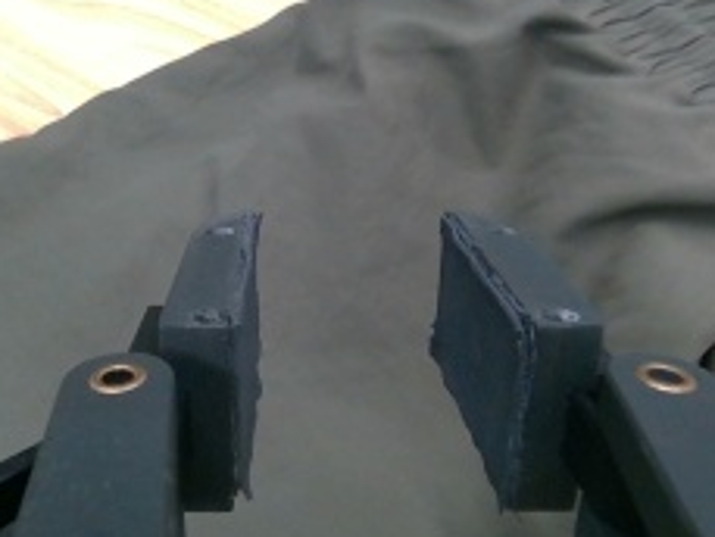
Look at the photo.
> Need the closer of pixel (579, 360) and pixel (423, 254) to the camera.
pixel (579, 360)
> What is the depth value of pixel (685, 120)?
23.8 centimeters
> What's the camera's distance to pixel (685, 288)?
20.9 centimeters
> Is the distance from the camera to pixel (591, 463) greater than the distance to pixel (638, 276)?
no
> Along the viewing direction, how far away is pixel (398, 192)?
23.7 centimeters
